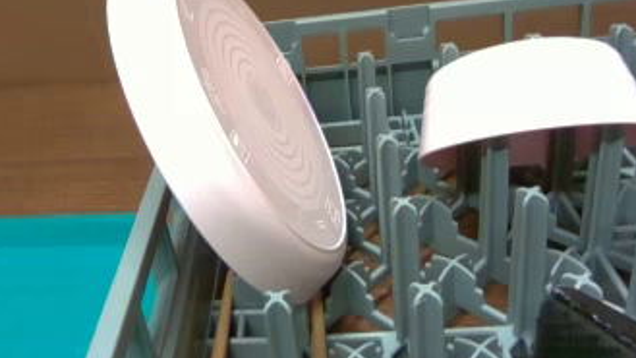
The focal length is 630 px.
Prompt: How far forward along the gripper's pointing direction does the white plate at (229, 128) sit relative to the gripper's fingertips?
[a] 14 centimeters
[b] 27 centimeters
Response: [a]

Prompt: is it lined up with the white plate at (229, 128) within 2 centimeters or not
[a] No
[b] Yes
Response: [a]

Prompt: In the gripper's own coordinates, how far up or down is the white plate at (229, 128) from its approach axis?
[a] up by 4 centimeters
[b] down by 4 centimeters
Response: [b]

